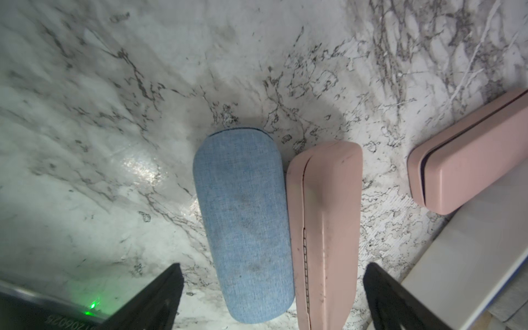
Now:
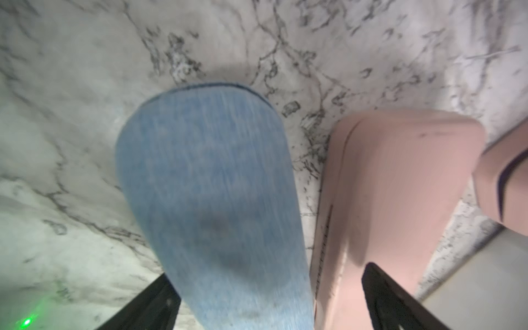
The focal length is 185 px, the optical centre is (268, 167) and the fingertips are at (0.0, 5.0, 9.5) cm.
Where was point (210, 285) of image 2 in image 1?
[232, 241]
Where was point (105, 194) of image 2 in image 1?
[177, 193]
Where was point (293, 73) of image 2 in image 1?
[286, 120]
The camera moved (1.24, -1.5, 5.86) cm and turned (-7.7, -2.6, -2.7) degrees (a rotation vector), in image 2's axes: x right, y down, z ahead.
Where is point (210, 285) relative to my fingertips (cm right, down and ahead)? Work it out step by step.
Match in image 1: (232, 241)
Lens distortion: small
Without the rotation = (232, 241) rotated by (7.7, 2.6, 2.7) degrees = (239, 212)
Disparity in y = 212 - 285 = -73 px
Pixels from centre = 212 - 167 = 45 px
Depth = (focal length * move down - pixels from centre * move ahead) / disparity = (185 * (-1.5) - 45 * 5.86) / (-73) = (-277.5 - 263.7) / (-73) = -541.2 / (-73) = 7.4 cm
Right of the camera ~ -2.3 cm
Down from the camera ~ 4.4 cm
Offset = (right, down, depth) - fingertips = (-2.3, 4.4, 7.4) - (0.0, 5.0, 9.5) = (-2.3, -0.6, -2.1) cm
Between the fingers? maybe
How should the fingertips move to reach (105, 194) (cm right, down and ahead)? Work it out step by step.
Match in image 1: (177, 193)
Lens distortion: small
Without the rotation = (177, 193) rotated by (7.7, 2.6, 2.7) degrees = (187, 164)
Disparity in x = 187 - 105 = 82 px
Pixels from centre = 187 - 268 = -81 px
Depth = (focal length * move right - pixels from centre * move ahead) / disparity = (185 * 1.24 - (-81) * 5.86) / 82 = (229.4 - (-474.66)) / 82 = 704.06 / 82 = 8.6 cm
Right of the camera ~ -7.6 cm
Down from the camera ~ 1.1 cm
Offset = (right, down, depth) - fingertips = (-7.6, 1.1, 8.6) - (0.0, 5.0, 9.5) = (-7.6, -3.9, -0.9) cm
Between the fingers? no
